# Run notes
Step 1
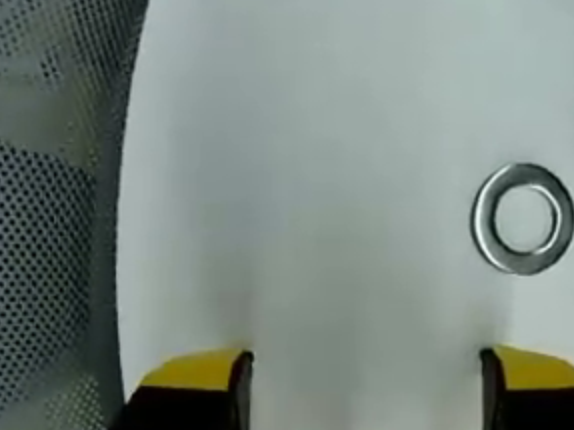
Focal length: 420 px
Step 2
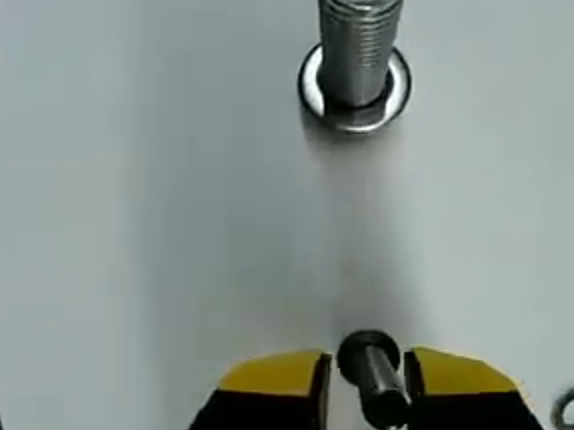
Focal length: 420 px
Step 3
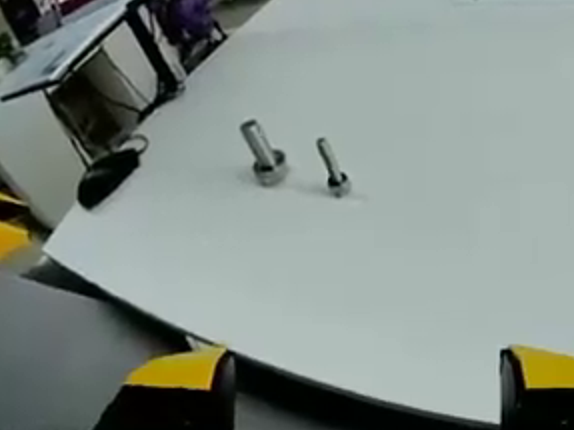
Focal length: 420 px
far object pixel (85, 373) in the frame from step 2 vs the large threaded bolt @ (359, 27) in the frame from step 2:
pixel (85, 373) in the frame from step 2
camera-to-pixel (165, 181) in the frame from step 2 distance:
15.6 cm
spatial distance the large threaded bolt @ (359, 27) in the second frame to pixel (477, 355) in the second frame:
11.7 cm
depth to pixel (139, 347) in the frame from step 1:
14.8 cm
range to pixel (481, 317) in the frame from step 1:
12.8 cm
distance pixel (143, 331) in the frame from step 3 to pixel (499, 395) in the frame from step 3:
32.3 cm
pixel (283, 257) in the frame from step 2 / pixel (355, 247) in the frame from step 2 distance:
2.5 cm
